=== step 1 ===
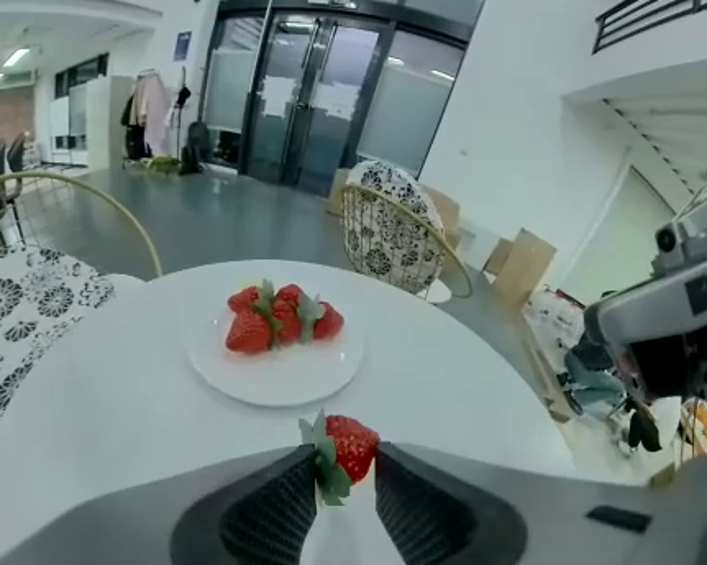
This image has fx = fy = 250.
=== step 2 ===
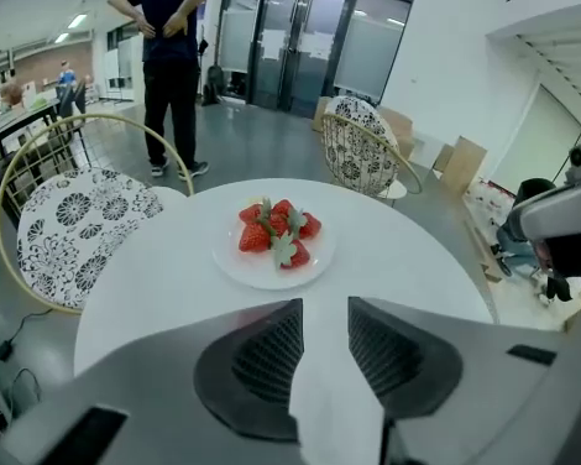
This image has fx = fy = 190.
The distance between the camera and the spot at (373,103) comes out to 253.9 cm.
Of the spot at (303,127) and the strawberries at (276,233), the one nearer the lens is the strawberries at (276,233).
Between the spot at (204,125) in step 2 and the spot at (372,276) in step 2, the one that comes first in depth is the spot at (372,276) in step 2.
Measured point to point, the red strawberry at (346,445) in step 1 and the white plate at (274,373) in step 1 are 9.2 cm apart.
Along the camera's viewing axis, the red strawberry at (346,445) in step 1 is 9.2 cm out.
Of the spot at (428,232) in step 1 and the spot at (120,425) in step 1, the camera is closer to the spot at (120,425) in step 1.
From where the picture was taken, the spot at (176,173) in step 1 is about 312.4 cm away.
